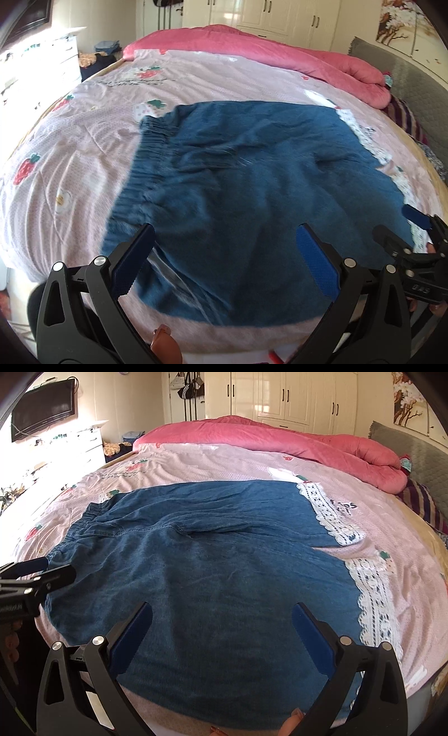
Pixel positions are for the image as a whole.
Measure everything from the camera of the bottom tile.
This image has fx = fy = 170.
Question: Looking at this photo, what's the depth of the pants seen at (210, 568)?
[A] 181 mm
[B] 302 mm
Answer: [A]

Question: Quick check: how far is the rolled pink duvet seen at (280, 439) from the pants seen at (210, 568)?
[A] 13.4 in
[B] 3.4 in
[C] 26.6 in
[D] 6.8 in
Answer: [C]

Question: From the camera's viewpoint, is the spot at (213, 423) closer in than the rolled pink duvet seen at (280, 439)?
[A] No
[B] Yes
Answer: [A]

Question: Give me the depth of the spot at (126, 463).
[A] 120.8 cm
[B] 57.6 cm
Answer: [B]

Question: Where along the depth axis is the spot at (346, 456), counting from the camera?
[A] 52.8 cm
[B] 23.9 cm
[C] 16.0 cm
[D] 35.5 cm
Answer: [A]

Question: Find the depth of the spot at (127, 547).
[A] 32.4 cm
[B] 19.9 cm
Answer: [B]

